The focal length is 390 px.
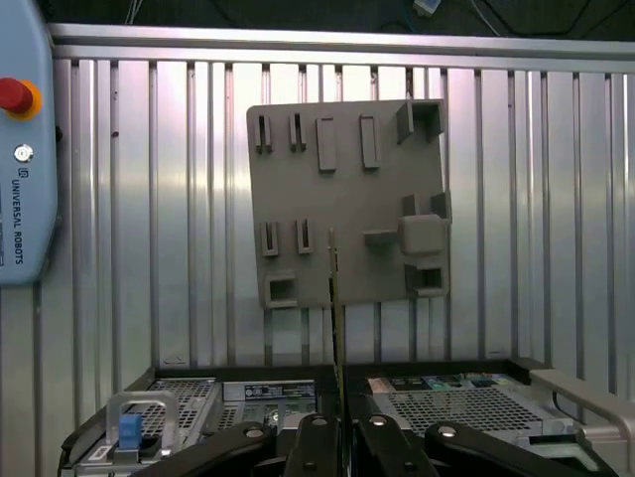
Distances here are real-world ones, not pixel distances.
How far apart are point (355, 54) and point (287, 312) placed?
0.960 feet

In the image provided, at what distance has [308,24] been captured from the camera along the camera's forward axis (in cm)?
126.8

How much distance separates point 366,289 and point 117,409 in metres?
0.25

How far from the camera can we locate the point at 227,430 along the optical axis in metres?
0.11

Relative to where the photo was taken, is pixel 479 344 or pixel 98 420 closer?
pixel 98 420

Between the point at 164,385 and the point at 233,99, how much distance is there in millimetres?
304

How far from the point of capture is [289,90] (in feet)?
1.40

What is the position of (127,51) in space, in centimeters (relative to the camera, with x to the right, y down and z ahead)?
(-20.0, -20.2, 41.0)

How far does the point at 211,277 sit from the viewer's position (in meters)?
0.42

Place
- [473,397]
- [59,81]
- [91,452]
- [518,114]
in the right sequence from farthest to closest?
[518,114] → [59,81] → [473,397] → [91,452]

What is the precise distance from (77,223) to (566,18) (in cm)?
163.9

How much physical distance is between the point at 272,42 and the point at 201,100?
100 mm

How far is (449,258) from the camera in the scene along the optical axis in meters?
0.44

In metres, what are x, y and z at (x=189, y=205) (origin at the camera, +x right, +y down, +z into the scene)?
(-0.136, -0.040, 0.416)

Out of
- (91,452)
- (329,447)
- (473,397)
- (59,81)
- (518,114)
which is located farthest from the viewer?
(518,114)

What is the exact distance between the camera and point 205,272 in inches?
16.42

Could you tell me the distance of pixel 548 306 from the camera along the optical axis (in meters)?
0.45

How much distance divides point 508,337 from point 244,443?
41.5cm

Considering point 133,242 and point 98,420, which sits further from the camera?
point 133,242

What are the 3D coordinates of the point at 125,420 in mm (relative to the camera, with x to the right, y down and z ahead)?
(-124, 115, 252)

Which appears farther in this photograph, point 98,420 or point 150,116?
point 150,116

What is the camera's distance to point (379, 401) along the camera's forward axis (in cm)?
34.9

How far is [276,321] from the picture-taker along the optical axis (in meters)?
0.42
